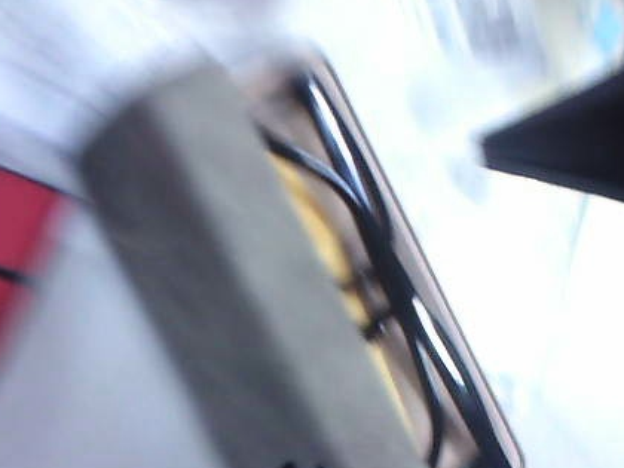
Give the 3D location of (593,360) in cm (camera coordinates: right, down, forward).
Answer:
(11.4, 5.1, 26.8)

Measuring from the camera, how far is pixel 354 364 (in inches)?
4.99

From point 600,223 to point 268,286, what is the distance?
0.207m

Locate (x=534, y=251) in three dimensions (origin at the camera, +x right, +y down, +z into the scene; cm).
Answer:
(8.7, 0.7, 25.7)

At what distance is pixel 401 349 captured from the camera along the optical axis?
21.6 centimetres

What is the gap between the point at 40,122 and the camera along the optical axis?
18.5 centimetres

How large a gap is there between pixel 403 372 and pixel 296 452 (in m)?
0.091

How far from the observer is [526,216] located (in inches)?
10.11

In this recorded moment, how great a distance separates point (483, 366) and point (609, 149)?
0.093m

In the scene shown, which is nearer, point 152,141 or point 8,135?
point 152,141

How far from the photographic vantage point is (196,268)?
0.436ft

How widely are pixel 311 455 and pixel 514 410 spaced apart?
142 millimetres

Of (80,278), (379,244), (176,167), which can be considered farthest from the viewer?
(379,244)

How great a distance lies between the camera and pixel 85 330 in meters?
0.178

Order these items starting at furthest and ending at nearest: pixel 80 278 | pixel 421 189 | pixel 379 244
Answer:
pixel 421 189 > pixel 379 244 > pixel 80 278

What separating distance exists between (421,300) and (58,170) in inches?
4.39

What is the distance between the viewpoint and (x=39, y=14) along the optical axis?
0.187 metres

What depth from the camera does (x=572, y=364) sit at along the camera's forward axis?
0.263 meters

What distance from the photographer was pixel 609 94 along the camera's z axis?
0.183m

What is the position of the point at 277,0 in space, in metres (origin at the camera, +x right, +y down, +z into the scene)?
(-0.011, -0.075, 0.216)

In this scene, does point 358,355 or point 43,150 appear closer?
point 358,355

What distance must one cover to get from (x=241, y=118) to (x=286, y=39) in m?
0.103

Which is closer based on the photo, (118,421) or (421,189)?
(118,421)
